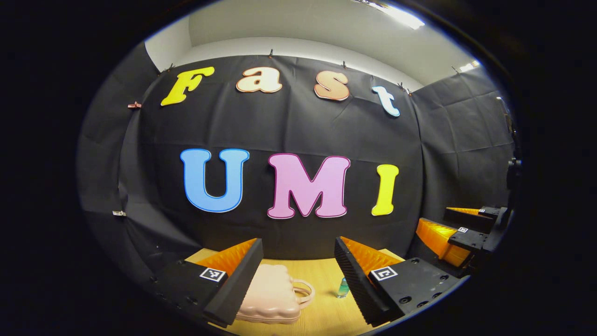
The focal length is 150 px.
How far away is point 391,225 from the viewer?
27.40 inches

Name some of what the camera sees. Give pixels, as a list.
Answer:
- suitcase [273,295]
- small green-blue bottle [343,288]

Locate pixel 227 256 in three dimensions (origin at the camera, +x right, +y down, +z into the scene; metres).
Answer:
(-0.058, 0.080, 0.094)

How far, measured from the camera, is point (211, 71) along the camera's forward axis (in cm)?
60.3

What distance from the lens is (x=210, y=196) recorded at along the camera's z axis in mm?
573

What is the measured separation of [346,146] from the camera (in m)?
0.68

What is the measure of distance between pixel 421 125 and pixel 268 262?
1.46 metres

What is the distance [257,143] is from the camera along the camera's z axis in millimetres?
621

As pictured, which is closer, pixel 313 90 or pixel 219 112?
pixel 219 112

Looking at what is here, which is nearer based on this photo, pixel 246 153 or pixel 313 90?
pixel 246 153

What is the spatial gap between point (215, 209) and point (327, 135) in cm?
63.9

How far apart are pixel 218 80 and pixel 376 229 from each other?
1.29m

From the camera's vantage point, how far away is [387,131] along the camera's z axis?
2.366 ft

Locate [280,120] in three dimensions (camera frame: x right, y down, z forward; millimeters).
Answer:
(-82, -261, 641)

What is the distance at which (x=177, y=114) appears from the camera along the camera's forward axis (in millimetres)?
558

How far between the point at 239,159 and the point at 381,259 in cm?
62.1

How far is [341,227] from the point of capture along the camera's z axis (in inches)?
25.88

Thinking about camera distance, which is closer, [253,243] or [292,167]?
[253,243]
